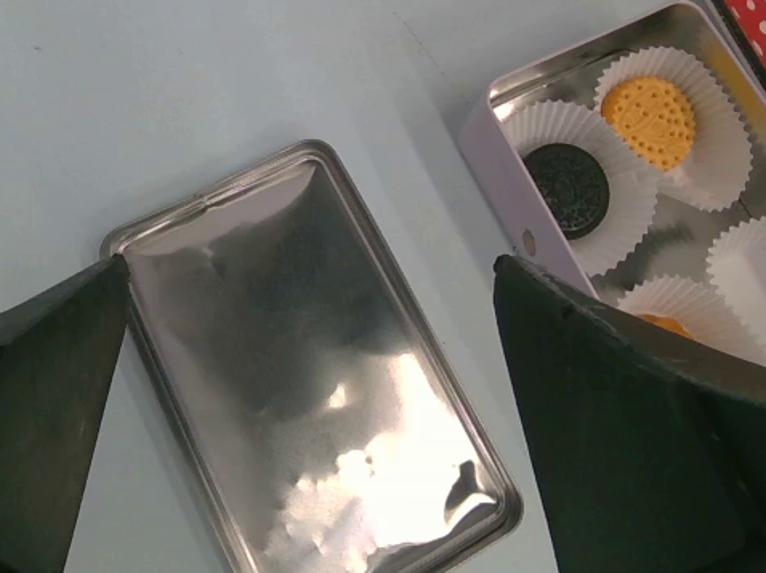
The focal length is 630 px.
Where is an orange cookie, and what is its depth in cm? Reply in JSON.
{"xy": [648, 111], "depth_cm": 29.8}
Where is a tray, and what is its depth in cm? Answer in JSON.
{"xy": [345, 460], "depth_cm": 26.8}
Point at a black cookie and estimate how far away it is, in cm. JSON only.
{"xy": [569, 178], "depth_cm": 29.5}
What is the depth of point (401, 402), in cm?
27.6
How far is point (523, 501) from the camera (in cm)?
26.9
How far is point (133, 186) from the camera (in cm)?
29.8
